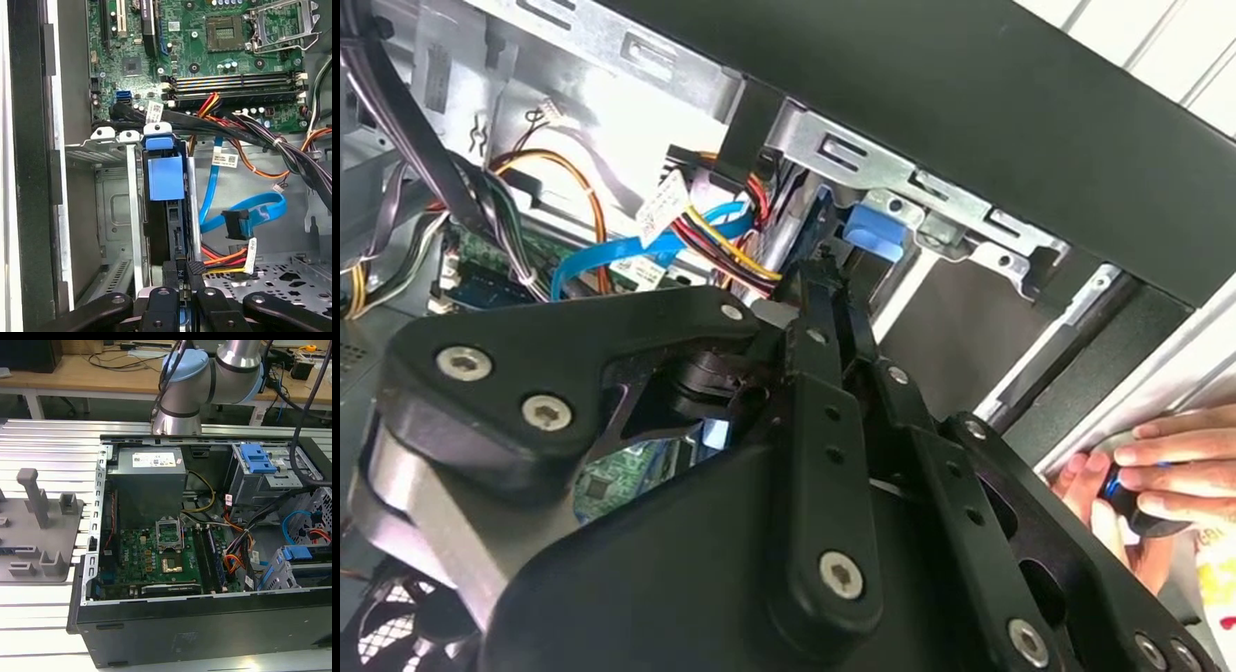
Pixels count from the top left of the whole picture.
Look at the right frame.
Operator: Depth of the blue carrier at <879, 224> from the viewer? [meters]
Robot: 0.149 meters
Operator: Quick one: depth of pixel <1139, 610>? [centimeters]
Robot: 8.3 centimeters
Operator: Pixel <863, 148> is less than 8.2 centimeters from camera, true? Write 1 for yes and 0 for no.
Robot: 0
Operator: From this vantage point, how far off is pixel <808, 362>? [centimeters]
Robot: 10.9 centimeters
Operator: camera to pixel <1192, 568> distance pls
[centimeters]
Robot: 55.6 centimeters
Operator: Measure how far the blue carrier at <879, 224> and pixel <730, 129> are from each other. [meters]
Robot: 0.047 meters
